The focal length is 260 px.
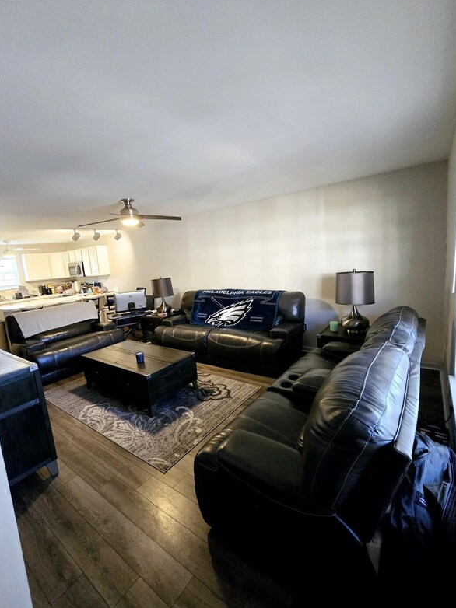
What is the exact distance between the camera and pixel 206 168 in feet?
8.19

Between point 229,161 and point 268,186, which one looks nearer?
point 229,161

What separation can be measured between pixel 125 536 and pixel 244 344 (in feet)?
7.45

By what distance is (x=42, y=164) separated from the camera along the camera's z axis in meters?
2.08

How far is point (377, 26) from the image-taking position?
1.00 meters

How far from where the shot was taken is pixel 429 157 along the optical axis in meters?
2.65

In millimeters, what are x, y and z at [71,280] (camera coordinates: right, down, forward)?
(-4810, -752, 7846)

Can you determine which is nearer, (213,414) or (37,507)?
(37,507)

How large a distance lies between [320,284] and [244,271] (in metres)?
1.30

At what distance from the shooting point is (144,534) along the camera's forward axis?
4.95ft

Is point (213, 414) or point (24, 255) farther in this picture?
point (24, 255)

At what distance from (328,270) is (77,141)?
3.24m

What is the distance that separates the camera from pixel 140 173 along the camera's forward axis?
2498mm

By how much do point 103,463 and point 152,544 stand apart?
0.82 m

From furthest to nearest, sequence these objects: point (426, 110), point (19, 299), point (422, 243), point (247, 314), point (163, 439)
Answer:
point (19, 299) > point (247, 314) > point (422, 243) > point (163, 439) > point (426, 110)

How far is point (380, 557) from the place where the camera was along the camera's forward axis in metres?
0.97

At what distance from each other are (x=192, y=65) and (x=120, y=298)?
4.20 metres

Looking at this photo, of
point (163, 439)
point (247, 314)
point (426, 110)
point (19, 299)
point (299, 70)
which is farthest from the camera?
point (19, 299)

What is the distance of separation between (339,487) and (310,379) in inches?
39.5

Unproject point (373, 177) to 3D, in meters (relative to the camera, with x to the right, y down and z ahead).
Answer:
(1.80, -1.57, 3.19)

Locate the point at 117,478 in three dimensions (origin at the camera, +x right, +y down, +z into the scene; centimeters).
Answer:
(-80, 125, 190)

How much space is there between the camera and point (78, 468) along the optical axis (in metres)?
2.01

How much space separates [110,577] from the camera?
131 cm
